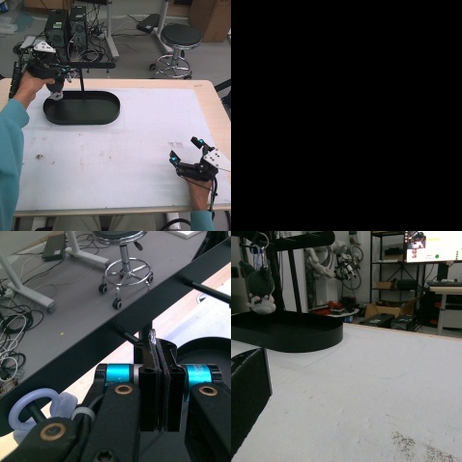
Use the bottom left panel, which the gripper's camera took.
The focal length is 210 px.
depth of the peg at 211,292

14 centimetres

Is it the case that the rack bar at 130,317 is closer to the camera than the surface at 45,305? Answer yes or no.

yes

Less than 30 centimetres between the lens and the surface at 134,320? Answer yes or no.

yes

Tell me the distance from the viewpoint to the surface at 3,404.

10 centimetres

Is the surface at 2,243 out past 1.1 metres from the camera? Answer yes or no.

yes

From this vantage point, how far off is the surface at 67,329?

136 centimetres

